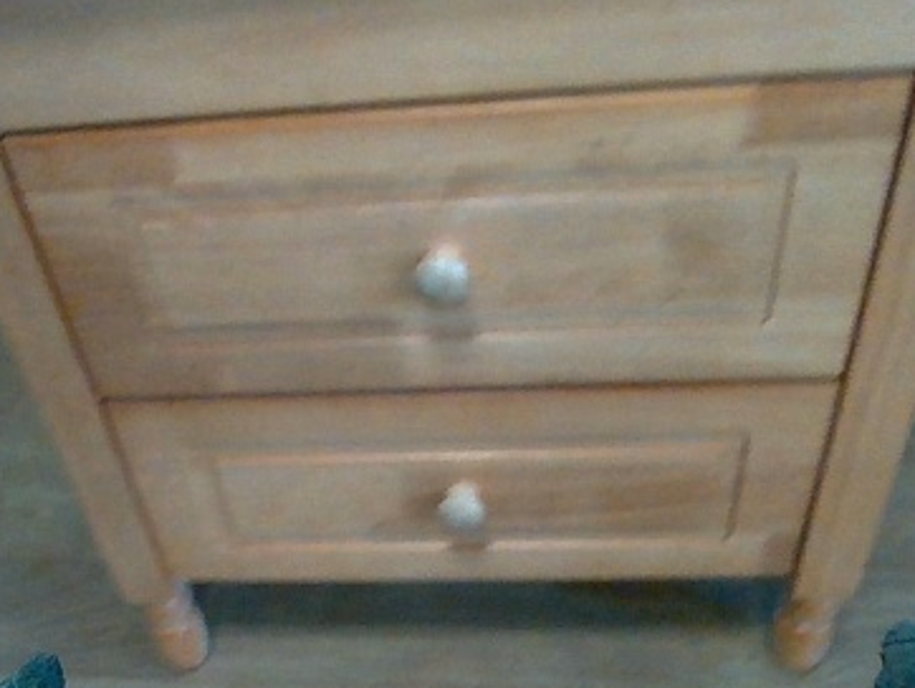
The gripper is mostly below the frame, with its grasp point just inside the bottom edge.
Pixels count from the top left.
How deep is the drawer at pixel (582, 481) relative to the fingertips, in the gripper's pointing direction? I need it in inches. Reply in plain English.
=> The remaining forward travel before the fingers are even with the drawer at pixel (582, 481) is 15 in.
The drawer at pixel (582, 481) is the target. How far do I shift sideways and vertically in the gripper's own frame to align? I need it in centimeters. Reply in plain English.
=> To line the gripper up with the drawer at pixel (582, 481) in its own frame, it should move 10 cm to the right and 21 cm down.
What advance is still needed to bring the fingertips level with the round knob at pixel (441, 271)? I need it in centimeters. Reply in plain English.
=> Ignoring sideways offset, the round knob at pixel (441, 271) is ahead of the fingertips along the tool axis by 34 cm.
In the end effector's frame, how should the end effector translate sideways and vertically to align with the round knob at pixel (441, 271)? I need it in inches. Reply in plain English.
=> To center the round knob at pixel (441, 271) on the tool axis, the gripper moves 1 in to the right and 3 in down.
